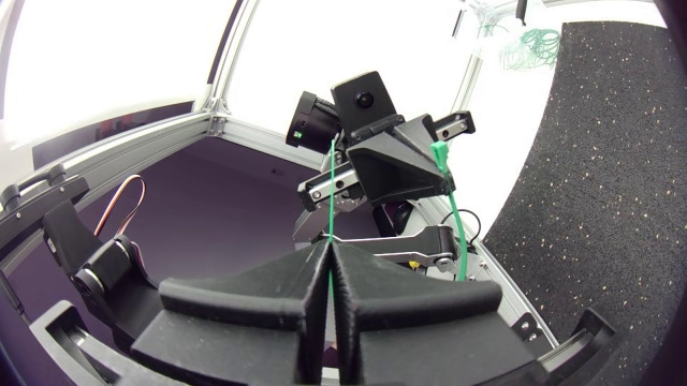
Estimate how far from the lens the surface at (x=178, y=20) is. In inches, please. Round it. 15 inches
How far off is the surface at (x=466, y=233) from whoever took this picture (inches)? Round it. 20 inches
Compare the depth of the surface at (x=257, y=169) and the surface at (x=493, y=20). Which is farther? The surface at (x=257, y=169)
Check the photo: how much farther is the surface at (x=490, y=57) than the surface at (x=223, y=305) (inches)? Round it. 18 inches
Can you tell how far the surface at (x=169, y=19) is from the camera (inches)? Round it. 14 inches
Estimate the real-world distance between the surface at (x=223, y=305) and the surface at (x=257, y=169). In inches, please. Round it. 119 inches
How far is the surface at (x=490, y=57) to the surface at (x=169, y=19) (inches)? Round it. 31 inches
